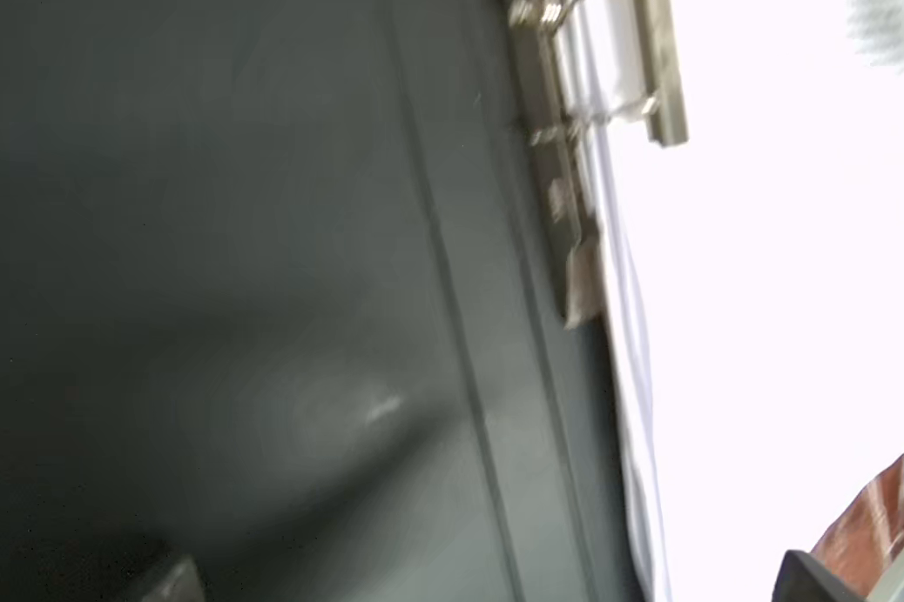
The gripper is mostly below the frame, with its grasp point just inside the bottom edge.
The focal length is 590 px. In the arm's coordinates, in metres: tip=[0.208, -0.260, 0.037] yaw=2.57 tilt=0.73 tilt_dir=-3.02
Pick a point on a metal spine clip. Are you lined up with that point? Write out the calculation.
Metal spine clip: at (538, 5)
Going straight down, the gripper lands at: (394, 517)
Offset right in the picture ~ 0.031 m
Offset up in the picture ~ 0.100 m
Picture right, in the arm's axes = (cos(yaw), sin(yaw)) = (cos(2.57), sin(2.57)) = (-0.841, 0.541)
Picture up, in the arm's axes = (-sin(yaw), cos(yaw)) = (-0.541, -0.841)
Move = offset right * picture right + offset up * picture up = 0.031 * (-0.841, 0.541) + 0.100 * (-0.541, -0.841) = (-0.080, -0.067) m
New position = tip + move = (0.208, -0.260) + (-0.080, -0.067) = (0.128, -0.327) m
Length of the move = sqrt((-0.080)**2 + (-0.067)**2) = 0.104 m
Lined up (within 0.02 m)? 0.104 >= 0.02, so no
